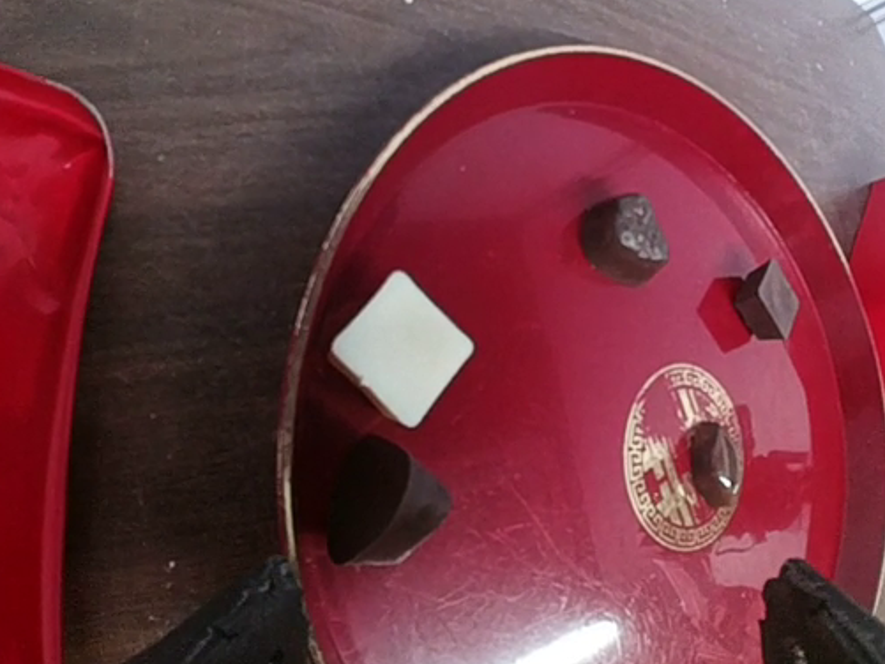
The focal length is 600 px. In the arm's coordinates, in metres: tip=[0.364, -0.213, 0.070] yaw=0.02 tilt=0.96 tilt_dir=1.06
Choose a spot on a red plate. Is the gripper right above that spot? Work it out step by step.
Red plate: pixel (567, 581)
Going straight down, the gripper lands at: (397, 565)
Gap right in the image ≈ 0.056 m
Gap up in the image ≈ -0.007 m
Image right, in the arm's axes = (cos(yaw), sin(yaw)) = (cos(0.02), sin(0.02)) = (1.000, 0.020)
Image up, in the arm's axes = (-sin(yaw), cos(yaw)) = (-0.020, 1.000)
Move = gap right × image right + gap up × image up = 0.056 × (1.000, 0.020) + (-0.007) × (-0.020, 1.000) = (0.056, -0.006) m
New position = tip + move = (0.364, -0.213) + (0.056, -0.006) = (0.420, -0.219) m
Length of the move = √(0.056² + (-0.006)²) = 0.056 m
Lined up (within 0.02 m)? 0.056 ≥ 0.02, so no
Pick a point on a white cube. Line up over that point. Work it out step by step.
White cube: pixel (401, 348)
Going straight down, the gripper lands at: (397, 565)
Gap right in the image ≈ -0.010 m
Gap up in the image ≈ 0.051 m
Image right, in the arm's axes = (cos(yaw), sin(yaw)) = (cos(0.02), sin(0.02)) = (1.000, 0.020)
Image up, in the arm's axes = (-sin(yaw), cos(yaw)) = (-0.020, 1.000)
Move = gap right × image right + gap up × image up = -0.010 × (1.000, 0.020) + 0.051 × (-0.020, 1.000) = (-0.011, 0.051) m
New position = tip + move = (0.364, -0.213) + (-0.011, 0.051) = (0.353, -0.162) m
Length of the move = √((-0.011)² + 0.051²) = 0.052 m
Lined up before the move (within 0.02 m)? 0.052 ≥ 0.02, so no
